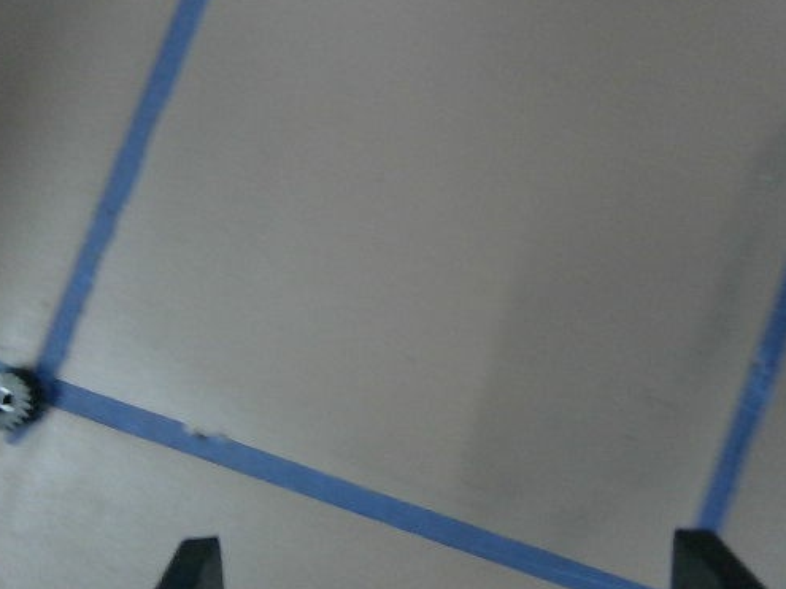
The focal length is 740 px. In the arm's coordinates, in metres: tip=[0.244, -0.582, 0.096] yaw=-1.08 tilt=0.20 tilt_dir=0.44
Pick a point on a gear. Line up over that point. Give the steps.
Gear: at (8, 402)
Going straight down, the gripper lands at: (421, 473)
Error right in the image: about -0.150 m
Error up in the image: about 0.028 m
Image right, in the arm's axes = (cos(yaw), sin(yaw)) = (cos(-1.08), sin(-1.08)) = (0.471, -0.882)
Image up, in the arm's axes = (-sin(yaw), cos(yaw)) = (0.882, 0.471)
Move = error right * image right + error up * image up = -0.150 * (0.471, -0.882) + 0.028 * (0.882, 0.471) = (-0.046, 0.145) m
Goal = tip + move = (0.244, -0.582) + (-0.046, 0.145) = (0.198, -0.437) m
Length of the move = sqrt((-0.046)^2 + 0.145^2) = 0.152 m
Lined up before the move (within 0.02 m)? 0.152 >= 0.02, so no
